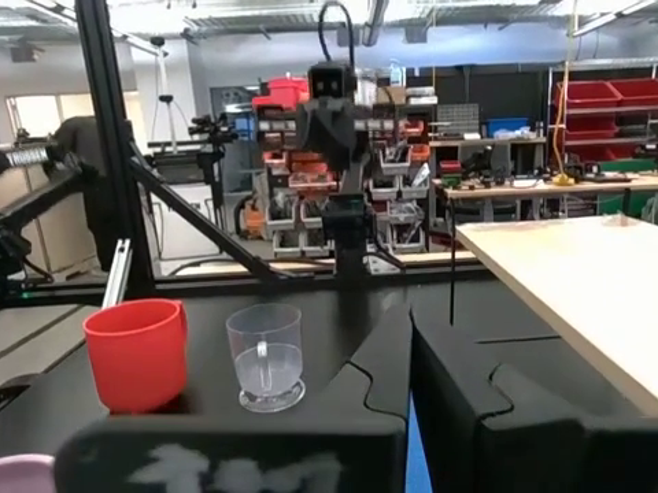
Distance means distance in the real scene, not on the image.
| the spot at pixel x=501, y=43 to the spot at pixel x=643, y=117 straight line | 4.8 feet |
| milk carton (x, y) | No milk carton in view |
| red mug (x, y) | x=136, y=355 |
